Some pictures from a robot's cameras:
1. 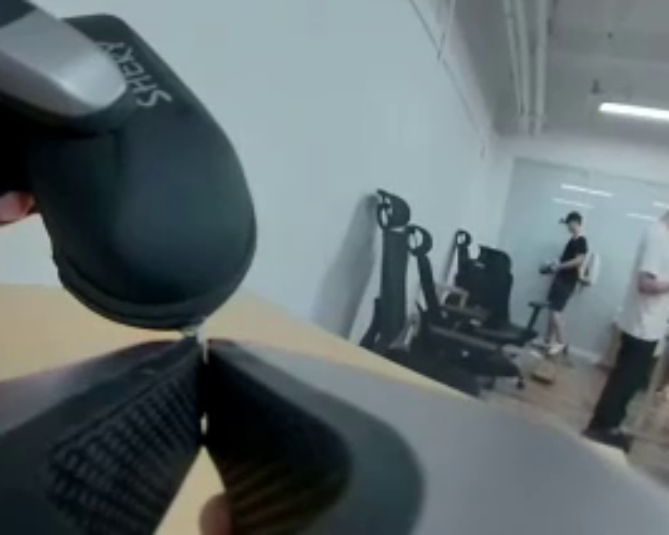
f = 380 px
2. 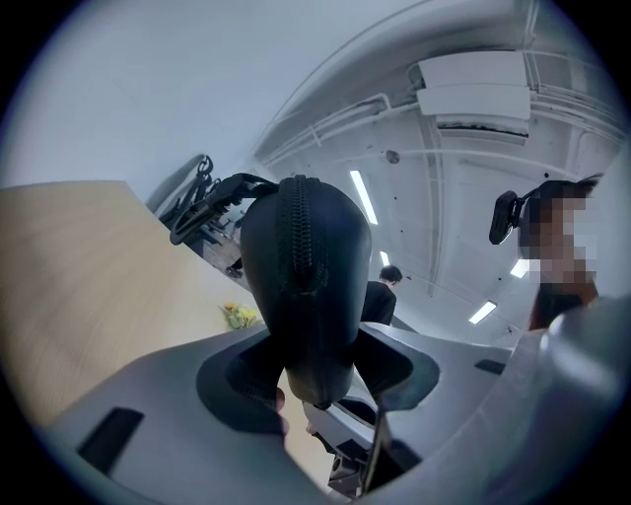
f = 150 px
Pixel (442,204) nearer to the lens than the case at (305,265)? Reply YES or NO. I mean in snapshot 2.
NO
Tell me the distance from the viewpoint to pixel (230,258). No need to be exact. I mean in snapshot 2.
3.2 m
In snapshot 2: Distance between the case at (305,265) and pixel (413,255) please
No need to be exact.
4.7 m
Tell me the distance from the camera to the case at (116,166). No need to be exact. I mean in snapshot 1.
0.1 m
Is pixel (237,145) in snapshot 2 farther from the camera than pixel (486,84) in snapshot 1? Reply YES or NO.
NO
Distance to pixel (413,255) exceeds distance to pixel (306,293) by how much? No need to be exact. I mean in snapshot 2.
3.8 m
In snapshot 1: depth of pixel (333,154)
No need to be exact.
1.4 m
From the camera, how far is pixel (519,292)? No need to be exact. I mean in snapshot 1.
4.9 m
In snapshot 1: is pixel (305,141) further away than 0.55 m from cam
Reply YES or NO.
YES
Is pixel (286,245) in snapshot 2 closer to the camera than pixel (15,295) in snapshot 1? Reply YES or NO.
YES
